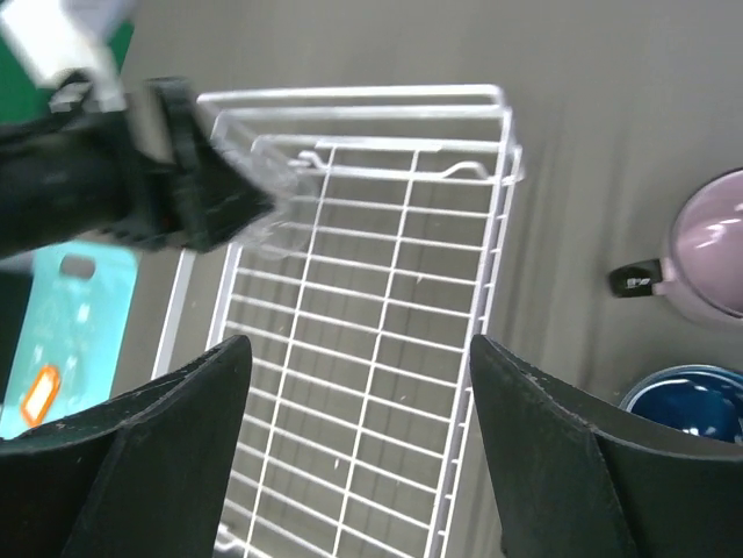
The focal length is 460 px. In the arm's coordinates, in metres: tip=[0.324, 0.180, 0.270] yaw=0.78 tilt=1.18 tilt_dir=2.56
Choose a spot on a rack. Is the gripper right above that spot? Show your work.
Rack: at (348, 93)
Spot straight below the gripper: (497, 379)
Error right in the image ≈ -0.062 m
Error up in the image ≈ 0.185 m
Image right, in the arm's axes = (cos(yaw), sin(yaw)) = (cos(0.78), sin(0.78)) = (0.711, 0.703)
Image up, in the arm's axes = (-sin(yaw), cos(yaw)) = (-0.703, 0.711)
Move = error right × image right + error up × image up = -0.062 × (0.711, 0.703) + 0.185 × (-0.703, 0.711) = (-0.174, 0.088) m
Goal = tip + move = (0.324, 0.180) + (-0.174, 0.088) = (0.150, 0.268) m
Distance to move = √((-0.174)² + 0.088²) = 0.195 m
Lined up (within 0.02 m)? 0.195 ≥ 0.02, so no
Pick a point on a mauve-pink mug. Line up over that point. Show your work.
Mauve-pink mug: at (708, 262)
Spot straight below the gripper: (497, 379)
Error right in the image ≈ 0.154 m
Error up in the image ≈ 0.079 m
Image right, in the arm's axes = (cos(yaw), sin(yaw)) = (cos(0.78), sin(0.78)) = (0.711, 0.703)
Image up, in the arm's axes = (-sin(yaw), cos(yaw)) = (-0.703, 0.711)
Move = error right × image right + error up × image up = 0.154 × (0.711, 0.703) + 0.079 × (-0.703, 0.711) = (0.054, 0.164) m
Goal = tip + move = (0.324, 0.180) + (0.054, 0.164) = (0.378, 0.344) m
Distance to move = √(0.054² + 0.164²) = 0.173 m
Lined up to begin with (within 0.02 m)? 0.173 ≥ 0.02, so no
